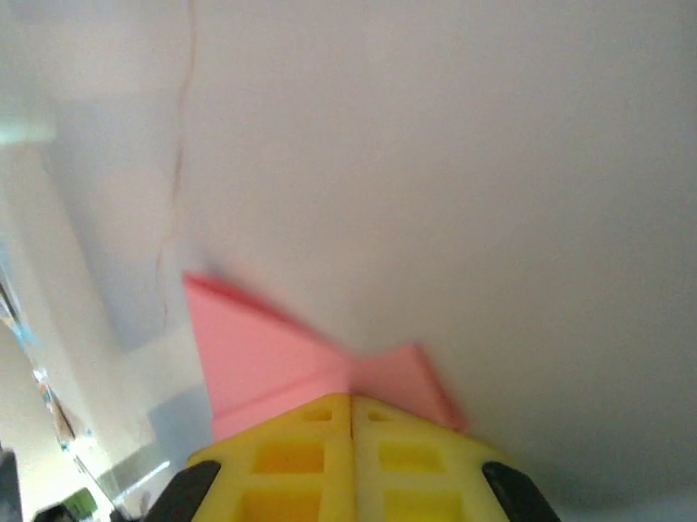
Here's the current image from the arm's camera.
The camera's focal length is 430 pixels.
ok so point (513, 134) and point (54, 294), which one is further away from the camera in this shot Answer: point (54, 294)
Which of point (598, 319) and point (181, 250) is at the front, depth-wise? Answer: point (598, 319)
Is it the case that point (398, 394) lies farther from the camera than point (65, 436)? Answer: No.
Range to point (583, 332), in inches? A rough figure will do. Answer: 2
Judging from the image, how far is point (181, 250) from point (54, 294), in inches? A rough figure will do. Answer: 9
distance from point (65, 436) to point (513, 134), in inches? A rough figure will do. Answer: 28
